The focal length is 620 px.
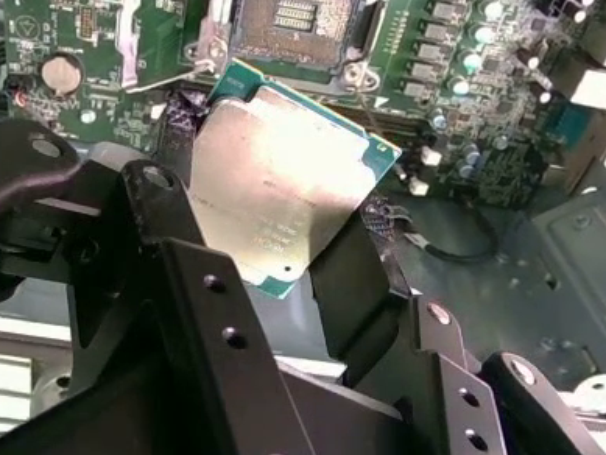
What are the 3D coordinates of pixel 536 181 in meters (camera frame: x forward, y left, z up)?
(0.363, -0.130, 0.026)

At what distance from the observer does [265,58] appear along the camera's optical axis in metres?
0.314

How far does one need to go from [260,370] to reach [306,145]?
0.072 meters

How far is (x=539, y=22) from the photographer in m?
0.320

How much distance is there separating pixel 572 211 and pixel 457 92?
82 millimetres

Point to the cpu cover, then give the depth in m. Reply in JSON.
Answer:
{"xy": [172, 14], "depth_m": 0.299}

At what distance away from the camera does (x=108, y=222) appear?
0.107 meters

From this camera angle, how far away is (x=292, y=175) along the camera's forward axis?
0.470 feet

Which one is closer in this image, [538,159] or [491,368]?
[491,368]

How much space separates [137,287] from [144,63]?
0.811 ft

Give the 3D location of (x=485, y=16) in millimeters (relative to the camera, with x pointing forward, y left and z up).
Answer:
(314, -89, 104)

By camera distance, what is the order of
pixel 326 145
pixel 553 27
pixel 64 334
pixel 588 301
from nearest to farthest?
1. pixel 326 145
2. pixel 64 334
3. pixel 588 301
4. pixel 553 27

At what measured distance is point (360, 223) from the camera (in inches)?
5.83

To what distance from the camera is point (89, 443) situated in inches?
2.50

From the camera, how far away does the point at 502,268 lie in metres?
0.336

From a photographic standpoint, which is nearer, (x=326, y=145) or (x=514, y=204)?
(x=326, y=145)

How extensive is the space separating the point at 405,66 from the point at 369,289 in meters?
0.215

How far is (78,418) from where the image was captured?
6.6 centimetres
